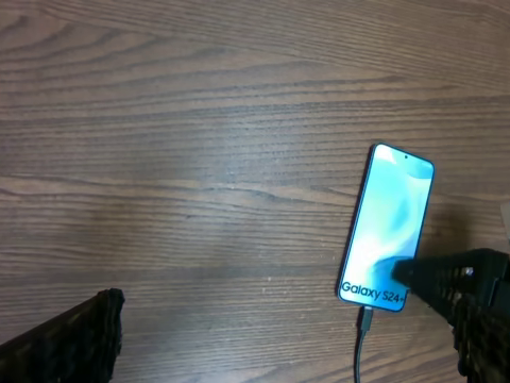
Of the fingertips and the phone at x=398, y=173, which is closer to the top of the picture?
The phone at x=398, y=173 is closer to the top edge than the fingertips.

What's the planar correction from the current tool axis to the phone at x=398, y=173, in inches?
Shift 4.1 inches right and 2.5 inches down.

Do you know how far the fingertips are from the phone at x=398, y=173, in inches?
Looks like 10.9 inches.

